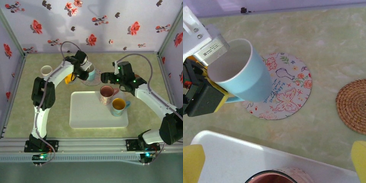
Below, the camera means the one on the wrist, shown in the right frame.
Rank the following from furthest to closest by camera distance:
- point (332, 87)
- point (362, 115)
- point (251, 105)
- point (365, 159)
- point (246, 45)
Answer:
point (251, 105) > point (332, 87) > point (362, 115) > point (246, 45) > point (365, 159)

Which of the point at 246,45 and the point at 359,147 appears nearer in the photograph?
the point at 359,147

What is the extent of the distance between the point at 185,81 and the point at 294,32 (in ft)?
1.03

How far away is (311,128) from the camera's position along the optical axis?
11.22 inches

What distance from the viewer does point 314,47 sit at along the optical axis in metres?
0.36

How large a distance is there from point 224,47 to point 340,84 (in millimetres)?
235

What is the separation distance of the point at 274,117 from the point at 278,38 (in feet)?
0.74

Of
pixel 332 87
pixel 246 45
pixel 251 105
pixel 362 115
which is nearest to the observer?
pixel 246 45

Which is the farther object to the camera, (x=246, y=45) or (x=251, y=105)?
(x=251, y=105)

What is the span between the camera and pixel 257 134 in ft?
1.03

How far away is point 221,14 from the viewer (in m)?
0.57

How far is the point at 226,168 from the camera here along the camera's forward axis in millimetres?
300

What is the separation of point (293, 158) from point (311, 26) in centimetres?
32.3

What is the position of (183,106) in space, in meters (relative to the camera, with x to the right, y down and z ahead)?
(-0.111, 0.018, 0.180)

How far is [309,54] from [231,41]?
0.19m

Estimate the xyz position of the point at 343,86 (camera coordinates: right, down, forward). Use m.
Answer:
(0.140, -0.011, 0.300)

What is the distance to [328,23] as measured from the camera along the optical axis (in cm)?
37.7

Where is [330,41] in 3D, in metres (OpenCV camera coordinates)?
(0.134, -0.119, 0.353)

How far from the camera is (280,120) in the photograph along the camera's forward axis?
0.31m

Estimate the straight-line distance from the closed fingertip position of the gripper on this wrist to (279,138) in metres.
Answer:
0.21

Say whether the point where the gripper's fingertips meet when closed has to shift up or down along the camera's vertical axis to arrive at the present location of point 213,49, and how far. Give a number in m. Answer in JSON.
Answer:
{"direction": "up", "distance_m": 0.087}

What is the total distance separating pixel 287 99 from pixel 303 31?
195 millimetres

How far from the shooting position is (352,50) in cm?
32.6

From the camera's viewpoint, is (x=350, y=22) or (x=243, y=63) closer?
(x=243, y=63)

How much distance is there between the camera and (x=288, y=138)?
0.954 ft

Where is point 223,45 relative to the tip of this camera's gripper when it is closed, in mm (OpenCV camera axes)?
(-64, -93, 87)

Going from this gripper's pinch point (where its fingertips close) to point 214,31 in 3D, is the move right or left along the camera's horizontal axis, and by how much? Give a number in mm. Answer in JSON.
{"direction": "left", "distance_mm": 73}
